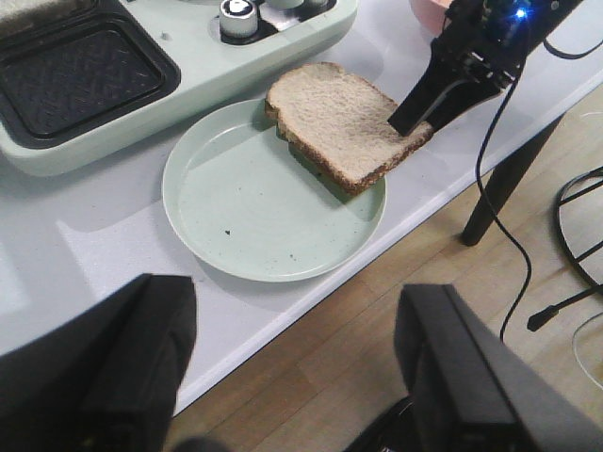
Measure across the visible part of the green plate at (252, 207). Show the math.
True size ≈ 17.6 cm
Edges: (177, 144), (350, 257)
Size in the image = √((350 − 177)² + (257 − 144)²) = 207 px
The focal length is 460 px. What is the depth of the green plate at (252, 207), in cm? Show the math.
Distance from the camera = focal length × true size / size in the image = 460 × 17.6 / 207 = 39.1 cm
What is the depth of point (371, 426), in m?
1.042
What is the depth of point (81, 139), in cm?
34.7
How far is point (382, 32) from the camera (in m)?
0.538
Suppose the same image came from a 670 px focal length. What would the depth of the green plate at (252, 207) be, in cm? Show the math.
Distance from the camera = focal length × true size / size in the image = 670 × 17.6 / 207 = 57.0 cm
